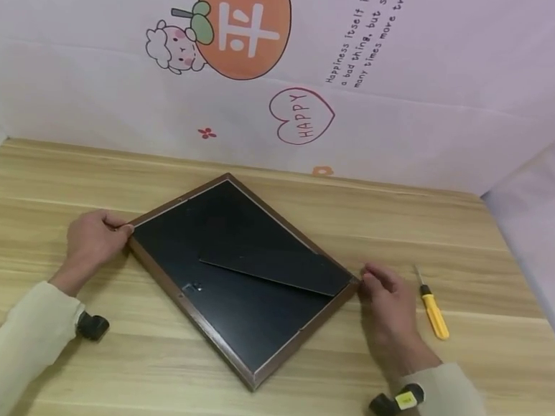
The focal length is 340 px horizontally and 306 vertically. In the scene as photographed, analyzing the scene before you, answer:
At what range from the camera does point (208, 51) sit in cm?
46.4

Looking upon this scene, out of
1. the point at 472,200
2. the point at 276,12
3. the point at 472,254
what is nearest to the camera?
the point at 276,12

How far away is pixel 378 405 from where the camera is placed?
17.05 inches

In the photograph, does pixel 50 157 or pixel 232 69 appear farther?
pixel 50 157

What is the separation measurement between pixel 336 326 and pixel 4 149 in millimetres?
693

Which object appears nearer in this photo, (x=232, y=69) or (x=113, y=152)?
(x=232, y=69)

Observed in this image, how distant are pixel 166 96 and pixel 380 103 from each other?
34.4cm

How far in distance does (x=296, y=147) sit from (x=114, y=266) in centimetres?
39.2

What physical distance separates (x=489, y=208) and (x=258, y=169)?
51.7 cm

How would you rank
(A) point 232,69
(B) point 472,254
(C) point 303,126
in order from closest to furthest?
(A) point 232,69
(C) point 303,126
(B) point 472,254

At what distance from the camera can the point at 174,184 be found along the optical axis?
60.9 cm

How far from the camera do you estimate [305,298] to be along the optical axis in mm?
525

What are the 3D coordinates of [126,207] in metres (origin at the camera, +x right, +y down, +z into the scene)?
(-0.252, -0.001, 0.548)

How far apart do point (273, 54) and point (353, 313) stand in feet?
1.45

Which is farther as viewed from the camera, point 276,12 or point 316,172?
point 316,172

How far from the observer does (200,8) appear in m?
0.41

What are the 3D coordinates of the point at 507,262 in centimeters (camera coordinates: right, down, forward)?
(42.3, 11.1, 67.8)

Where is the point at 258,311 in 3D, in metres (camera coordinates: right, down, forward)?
(-0.028, 0.166, 0.498)

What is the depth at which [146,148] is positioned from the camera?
25.61 inches

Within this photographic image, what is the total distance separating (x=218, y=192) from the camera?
2.019 ft

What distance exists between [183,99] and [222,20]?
0.17 meters

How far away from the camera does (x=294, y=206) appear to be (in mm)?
632

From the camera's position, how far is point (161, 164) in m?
0.65
